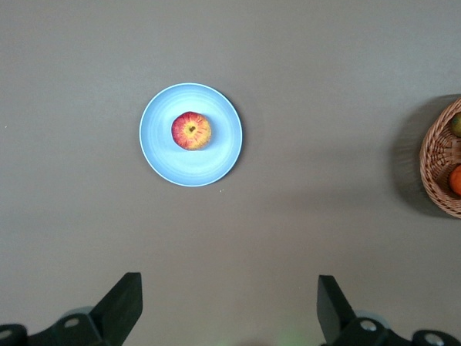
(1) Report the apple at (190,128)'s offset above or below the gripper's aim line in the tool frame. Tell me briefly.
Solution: You'd move 4.8 inches up.
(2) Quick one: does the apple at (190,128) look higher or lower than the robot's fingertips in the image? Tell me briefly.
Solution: The apple at (190,128) is higher in the image.
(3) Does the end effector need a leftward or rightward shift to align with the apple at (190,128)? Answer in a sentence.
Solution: The lateral correction needed for the apple at (190,128) is to the left.
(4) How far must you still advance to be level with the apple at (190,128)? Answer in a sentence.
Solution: To be level with the apple at (190,128), the gripper must still advance 15.1 inches.
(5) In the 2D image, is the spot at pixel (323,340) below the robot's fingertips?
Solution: Yes.
